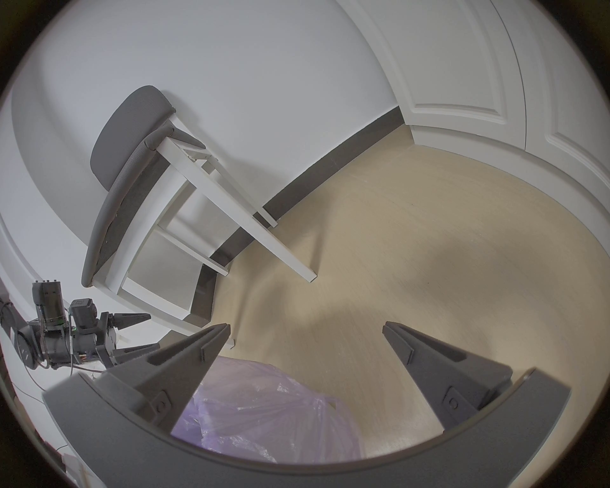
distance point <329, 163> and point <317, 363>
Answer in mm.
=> 707 mm
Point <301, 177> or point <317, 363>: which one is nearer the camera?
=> point <317, 363>
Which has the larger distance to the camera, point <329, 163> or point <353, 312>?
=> point <329, 163>
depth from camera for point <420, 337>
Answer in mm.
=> 61 mm
